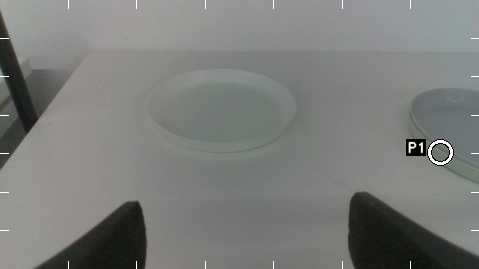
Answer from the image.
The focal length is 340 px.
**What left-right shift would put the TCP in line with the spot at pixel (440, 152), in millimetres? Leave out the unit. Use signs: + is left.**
-208

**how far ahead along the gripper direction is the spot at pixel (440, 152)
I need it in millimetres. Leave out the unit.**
229

